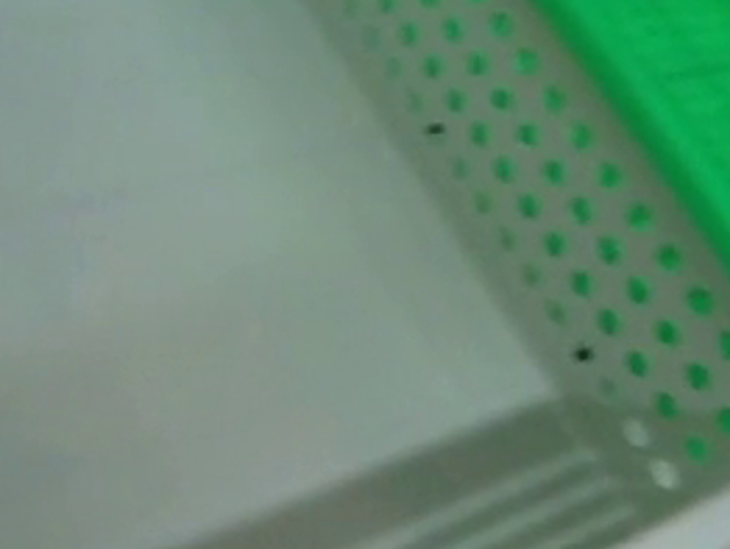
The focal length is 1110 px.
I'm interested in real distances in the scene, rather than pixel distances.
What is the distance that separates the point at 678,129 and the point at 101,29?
19.2 cm

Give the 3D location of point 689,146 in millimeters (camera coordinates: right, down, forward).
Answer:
(82, -32, 275)

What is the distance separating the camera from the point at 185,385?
0.30 meters

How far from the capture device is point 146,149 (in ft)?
1.13

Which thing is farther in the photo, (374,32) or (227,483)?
(374,32)

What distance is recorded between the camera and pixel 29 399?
28.2 centimetres

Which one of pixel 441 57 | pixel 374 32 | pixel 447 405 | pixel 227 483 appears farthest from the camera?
pixel 374 32

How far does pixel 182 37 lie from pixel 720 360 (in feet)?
0.68

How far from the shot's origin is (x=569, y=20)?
0.29 m

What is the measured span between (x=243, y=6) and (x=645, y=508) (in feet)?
0.72

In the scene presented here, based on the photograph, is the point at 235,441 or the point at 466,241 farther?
the point at 466,241

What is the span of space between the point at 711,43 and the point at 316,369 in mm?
273

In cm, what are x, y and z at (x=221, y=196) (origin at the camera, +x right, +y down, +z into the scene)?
(-4.3, -2.3, 34.4)

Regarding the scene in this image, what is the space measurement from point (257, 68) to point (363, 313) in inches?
3.96

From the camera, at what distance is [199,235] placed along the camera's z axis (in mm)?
332

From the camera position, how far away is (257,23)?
0.40 m

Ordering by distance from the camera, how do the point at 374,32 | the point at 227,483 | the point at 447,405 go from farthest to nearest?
the point at 374,32 > the point at 447,405 > the point at 227,483

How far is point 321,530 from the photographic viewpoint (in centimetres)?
28.5

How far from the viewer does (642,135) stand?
28.1 cm

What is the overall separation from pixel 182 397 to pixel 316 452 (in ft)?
0.13

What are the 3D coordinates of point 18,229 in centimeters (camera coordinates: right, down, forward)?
(-9.4, -1.1, 31.2)

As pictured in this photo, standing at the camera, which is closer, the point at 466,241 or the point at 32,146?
the point at 32,146

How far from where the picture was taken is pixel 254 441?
0.29 m
